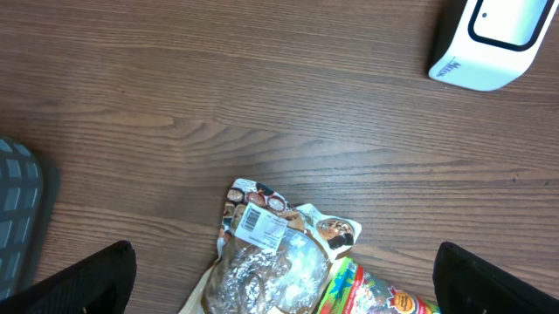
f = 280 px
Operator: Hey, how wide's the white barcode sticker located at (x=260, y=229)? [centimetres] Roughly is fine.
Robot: 5 cm
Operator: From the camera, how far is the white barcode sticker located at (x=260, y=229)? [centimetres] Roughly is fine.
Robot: 31 cm
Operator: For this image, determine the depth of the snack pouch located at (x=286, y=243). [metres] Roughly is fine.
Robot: 0.30 m
